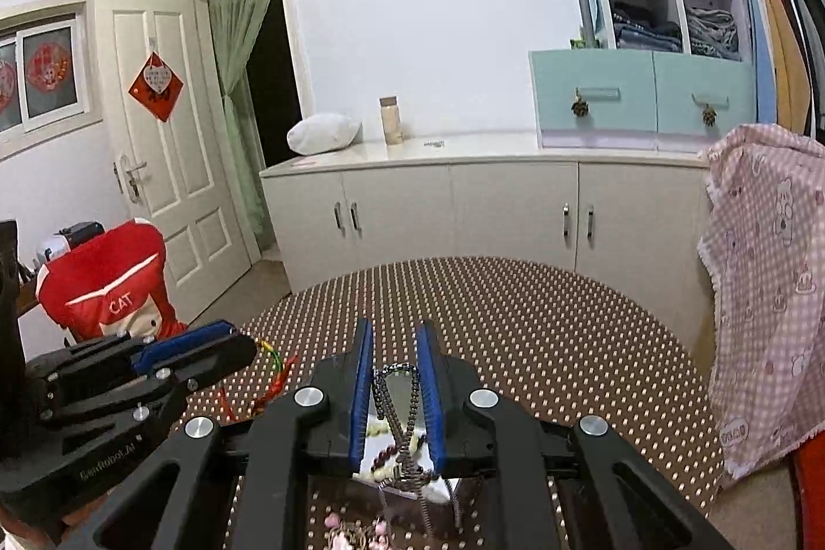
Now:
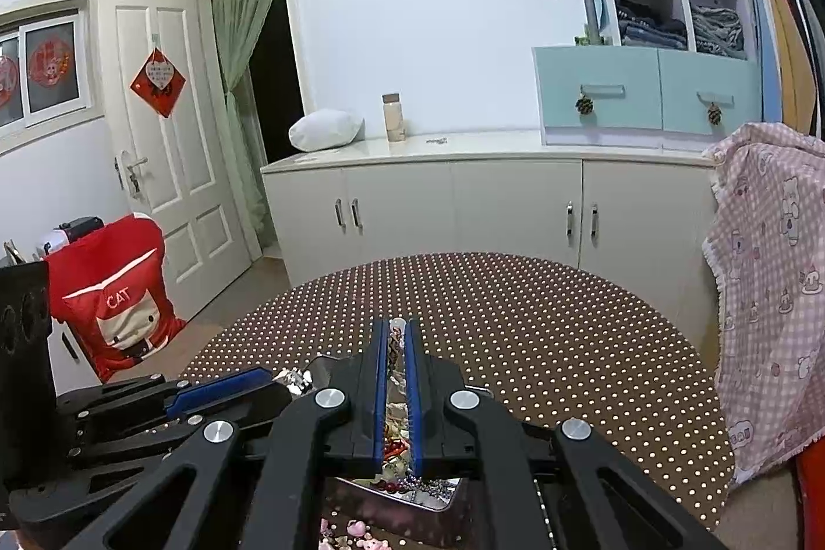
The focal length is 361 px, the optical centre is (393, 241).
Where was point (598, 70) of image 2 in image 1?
[593, 73]
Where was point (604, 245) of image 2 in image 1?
[600, 247]
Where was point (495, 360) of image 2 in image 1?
[493, 362]
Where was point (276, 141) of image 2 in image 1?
[274, 144]
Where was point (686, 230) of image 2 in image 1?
[681, 230]
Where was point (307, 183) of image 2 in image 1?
[306, 187]
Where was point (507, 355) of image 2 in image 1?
[504, 356]
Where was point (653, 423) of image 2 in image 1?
[645, 420]
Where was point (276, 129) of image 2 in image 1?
[275, 132]
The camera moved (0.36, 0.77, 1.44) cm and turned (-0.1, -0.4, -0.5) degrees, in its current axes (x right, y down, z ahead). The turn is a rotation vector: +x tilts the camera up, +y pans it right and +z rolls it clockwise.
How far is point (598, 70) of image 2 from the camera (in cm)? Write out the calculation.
Match in image 1: (593, 73)
Lens distortion: too large to triangulate
Estimated depth ≈ 78.0 cm
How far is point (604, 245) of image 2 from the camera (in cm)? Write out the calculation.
Match in image 1: (600, 247)
Lens distortion: too large to triangulate
Estimated depth ≈ 87.7 cm
